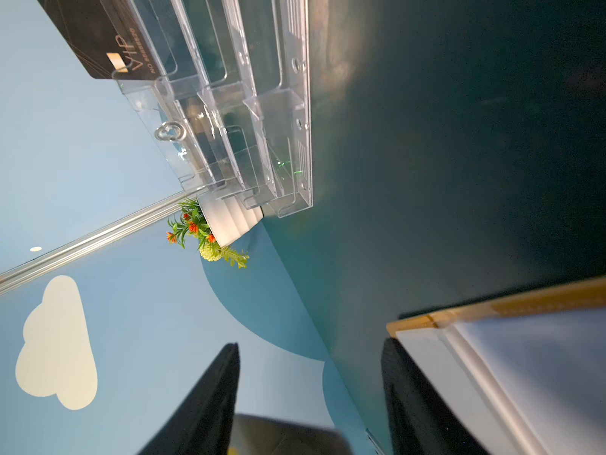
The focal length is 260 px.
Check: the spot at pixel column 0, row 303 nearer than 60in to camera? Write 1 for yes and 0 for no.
1

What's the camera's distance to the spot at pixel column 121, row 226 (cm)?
roughly 72.4cm

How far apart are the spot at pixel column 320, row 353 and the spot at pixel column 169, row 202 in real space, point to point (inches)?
roughly 22.9in

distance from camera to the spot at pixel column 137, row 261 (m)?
roughly 0.721m

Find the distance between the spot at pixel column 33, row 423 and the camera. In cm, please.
roughly 60.3cm

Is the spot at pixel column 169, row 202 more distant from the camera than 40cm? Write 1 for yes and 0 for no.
1

